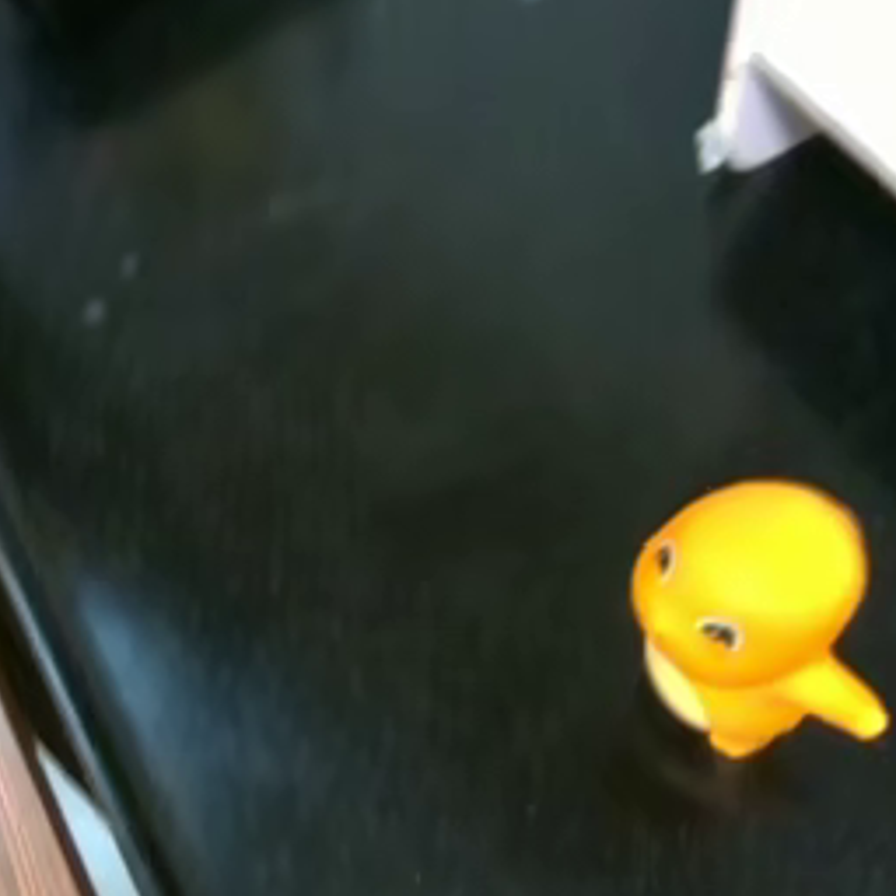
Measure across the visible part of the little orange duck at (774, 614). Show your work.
Actual size ≈ 5.9 cm
Endpoints: (643, 633), (858, 603)
Size in pixels = √((858 − 643)² + (633 − 603)²) = 217 px
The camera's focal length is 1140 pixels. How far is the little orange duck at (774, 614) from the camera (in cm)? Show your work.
Distance from the camera = focal length × actual size ÷ size in pixels = 1140 × 5.9 ÷ 217 = 31.0 cm
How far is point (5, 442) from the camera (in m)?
0.54
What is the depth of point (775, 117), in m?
0.54
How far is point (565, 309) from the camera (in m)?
0.55
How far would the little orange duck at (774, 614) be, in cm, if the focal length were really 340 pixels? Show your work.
Distance from the camera = focal length × actual size ÷ size in pixels = 340 × 5.9 ÷ 217 = 9.2 cm
